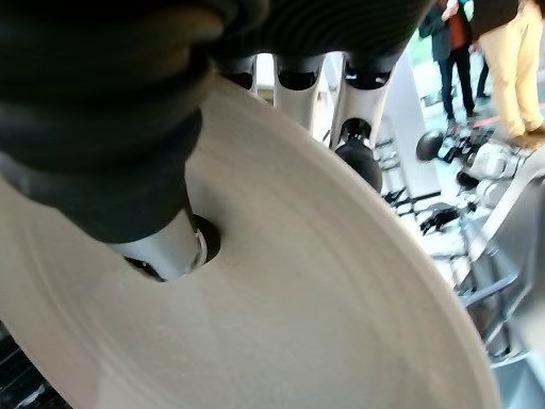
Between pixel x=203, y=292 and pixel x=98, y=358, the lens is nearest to pixel x=203, y=292.
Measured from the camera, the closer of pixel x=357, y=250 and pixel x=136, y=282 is pixel x=357, y=250.
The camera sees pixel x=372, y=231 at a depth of 80 mm.
